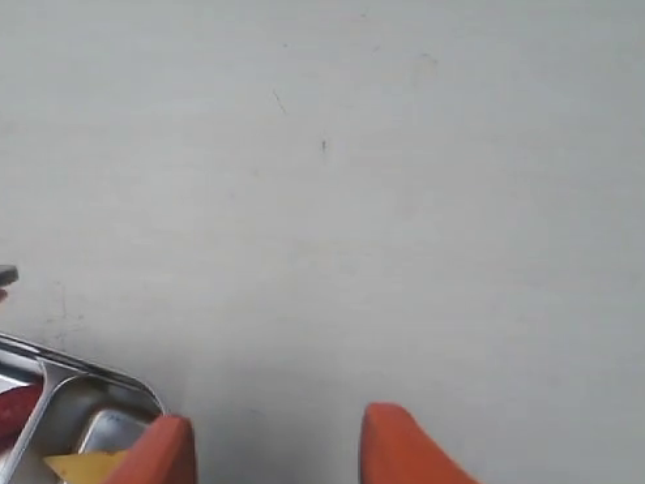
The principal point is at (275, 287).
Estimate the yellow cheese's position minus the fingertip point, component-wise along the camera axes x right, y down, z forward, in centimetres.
(-12.3, 8.5, 29.3)
